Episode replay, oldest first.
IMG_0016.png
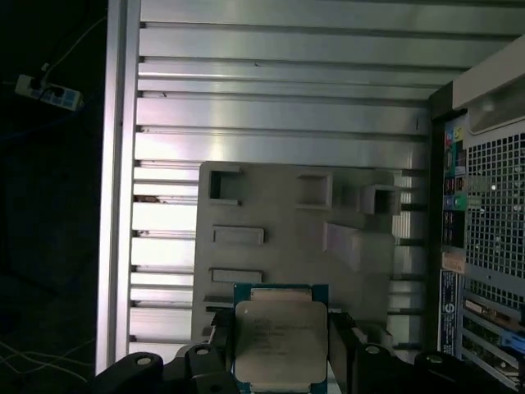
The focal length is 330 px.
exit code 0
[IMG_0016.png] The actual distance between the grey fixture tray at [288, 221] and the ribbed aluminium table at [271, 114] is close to 122 mm.
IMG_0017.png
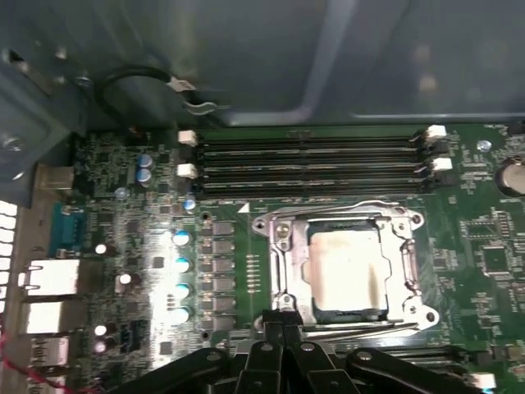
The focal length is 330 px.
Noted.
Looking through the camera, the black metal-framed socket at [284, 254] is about 187 mm away.
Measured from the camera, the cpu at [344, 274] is 182 mm away.
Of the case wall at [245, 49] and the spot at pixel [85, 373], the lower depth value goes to the case wall at [245, 49].
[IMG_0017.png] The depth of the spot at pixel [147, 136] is 207 mm.
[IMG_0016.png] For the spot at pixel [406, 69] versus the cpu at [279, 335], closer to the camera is the cpu at [279, 335].
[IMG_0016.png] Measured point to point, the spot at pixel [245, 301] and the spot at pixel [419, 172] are 301 mm apart.
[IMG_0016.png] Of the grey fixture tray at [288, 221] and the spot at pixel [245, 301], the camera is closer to the spot at pixel [245, 301].
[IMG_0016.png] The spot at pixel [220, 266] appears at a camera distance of 358 mm.
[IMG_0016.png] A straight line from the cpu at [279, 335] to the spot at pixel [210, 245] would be 224 mm long.
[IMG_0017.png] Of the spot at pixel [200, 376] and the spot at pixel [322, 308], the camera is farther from the spot at pixel [322, 308].
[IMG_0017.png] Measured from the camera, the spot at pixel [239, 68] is 160 mm away.
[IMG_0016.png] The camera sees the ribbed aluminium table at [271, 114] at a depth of 366 mm.
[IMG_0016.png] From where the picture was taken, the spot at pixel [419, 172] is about 368 mm away.
